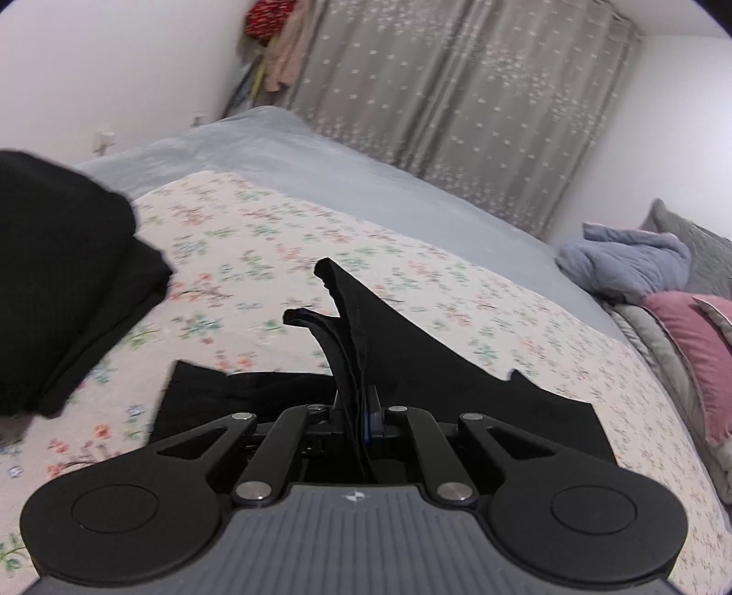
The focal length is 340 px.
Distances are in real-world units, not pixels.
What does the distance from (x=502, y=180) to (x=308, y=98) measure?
143.4cm

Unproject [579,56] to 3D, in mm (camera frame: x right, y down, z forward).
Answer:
(1477, -1689, 1430)

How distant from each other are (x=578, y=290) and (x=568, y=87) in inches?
66.78

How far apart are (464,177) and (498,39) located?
40.73 inches

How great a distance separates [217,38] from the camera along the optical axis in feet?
3.773

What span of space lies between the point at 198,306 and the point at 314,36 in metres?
2.175

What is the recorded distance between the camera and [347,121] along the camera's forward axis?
1.996 meters

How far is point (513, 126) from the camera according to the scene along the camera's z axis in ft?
6.199

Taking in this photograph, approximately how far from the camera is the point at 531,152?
198.5 cm

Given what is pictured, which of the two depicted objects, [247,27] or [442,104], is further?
[442,104]

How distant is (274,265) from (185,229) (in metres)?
0.117

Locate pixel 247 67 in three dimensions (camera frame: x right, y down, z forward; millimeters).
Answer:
(-646, -1432, 1582)

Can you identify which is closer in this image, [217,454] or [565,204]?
[217,454]

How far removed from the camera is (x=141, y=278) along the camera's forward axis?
0.259 metres

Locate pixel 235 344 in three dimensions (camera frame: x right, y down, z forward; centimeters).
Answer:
(-10.1, 2.8, 27.3)

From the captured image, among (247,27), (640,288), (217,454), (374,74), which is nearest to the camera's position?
(217,454)

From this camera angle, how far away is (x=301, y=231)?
1.478ft

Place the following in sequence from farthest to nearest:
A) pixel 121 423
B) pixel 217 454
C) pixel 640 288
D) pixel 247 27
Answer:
pixel 247 27
pixel 640 288
pixel 121 423
pixel 217 454

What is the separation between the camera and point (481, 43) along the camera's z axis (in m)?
1.554

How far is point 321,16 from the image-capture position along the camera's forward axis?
1.538 meters

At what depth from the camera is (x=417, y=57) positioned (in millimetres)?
1681

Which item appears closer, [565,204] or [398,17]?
[398,17]

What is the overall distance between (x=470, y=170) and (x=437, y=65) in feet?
2.517
